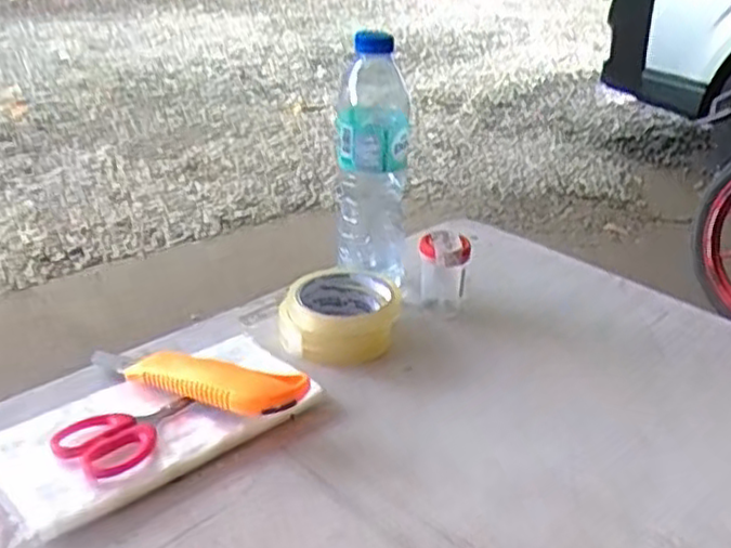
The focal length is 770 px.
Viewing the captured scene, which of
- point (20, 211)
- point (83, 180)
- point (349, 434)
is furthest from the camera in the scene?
point (83, 180)

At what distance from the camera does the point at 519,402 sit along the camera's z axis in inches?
22.60

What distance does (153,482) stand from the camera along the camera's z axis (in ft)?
1.56

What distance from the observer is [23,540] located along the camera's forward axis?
1.415 feet

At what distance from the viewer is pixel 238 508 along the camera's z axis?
47.0 cm

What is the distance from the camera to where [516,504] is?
484 millimetres

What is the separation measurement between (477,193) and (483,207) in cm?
10.2

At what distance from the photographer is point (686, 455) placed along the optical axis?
0.53 metres

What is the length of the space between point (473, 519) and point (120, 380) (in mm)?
264

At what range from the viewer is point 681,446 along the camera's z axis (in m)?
0.54

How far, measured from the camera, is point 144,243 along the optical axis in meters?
2.39

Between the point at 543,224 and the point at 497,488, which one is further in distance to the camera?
the point at 543,224

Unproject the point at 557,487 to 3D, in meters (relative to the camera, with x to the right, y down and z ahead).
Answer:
(0.125, 0.140, 0.497)

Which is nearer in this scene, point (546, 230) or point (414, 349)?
point (414, 349)

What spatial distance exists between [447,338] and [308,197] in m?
2.14

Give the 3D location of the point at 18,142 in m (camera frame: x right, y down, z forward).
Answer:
(-1.184, -0.450, 2.700)

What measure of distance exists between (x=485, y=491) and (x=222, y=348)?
23.3 centimetres

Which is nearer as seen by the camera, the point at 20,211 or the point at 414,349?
the point at 414,349

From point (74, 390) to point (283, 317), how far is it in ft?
0.55

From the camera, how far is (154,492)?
0.47 m

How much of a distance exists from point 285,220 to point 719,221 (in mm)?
1403

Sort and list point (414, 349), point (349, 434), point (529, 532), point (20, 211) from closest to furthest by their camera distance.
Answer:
point (529, 532)
point (349, 434)
point (414, 349)
point (20, 211)

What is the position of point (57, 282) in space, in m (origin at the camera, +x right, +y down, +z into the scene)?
(-0.914, 0.024, 2.343)
